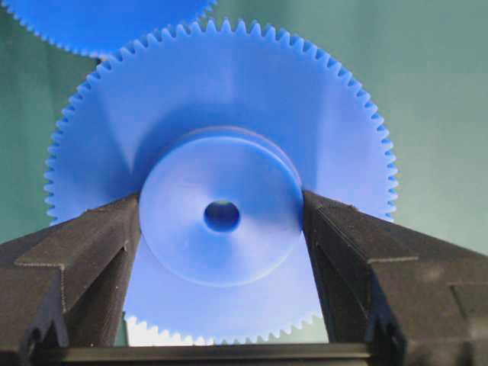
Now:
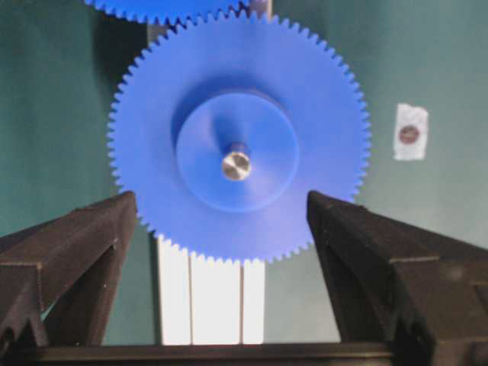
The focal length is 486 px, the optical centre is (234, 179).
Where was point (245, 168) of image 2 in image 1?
moved
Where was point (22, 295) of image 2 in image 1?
on the gripper
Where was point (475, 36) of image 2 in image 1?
[360, 61]
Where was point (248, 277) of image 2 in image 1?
hidden
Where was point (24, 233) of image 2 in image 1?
on the gripper
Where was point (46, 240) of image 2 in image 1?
on the gripper
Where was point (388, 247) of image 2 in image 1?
on the gripper
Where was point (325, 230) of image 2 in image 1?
on the gripper
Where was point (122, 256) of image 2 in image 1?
on the gripper
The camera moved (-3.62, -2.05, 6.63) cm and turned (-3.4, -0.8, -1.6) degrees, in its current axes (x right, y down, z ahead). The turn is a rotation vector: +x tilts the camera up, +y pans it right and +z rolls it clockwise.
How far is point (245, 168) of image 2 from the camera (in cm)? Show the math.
In image 1: it moved, so can't triangulate
Estimated depth ≈ 20.4 cm
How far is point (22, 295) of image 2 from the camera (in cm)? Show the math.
In image 1: it moves with the camera, so can't triangulate
Estimated depth ≈ 9.1 cm
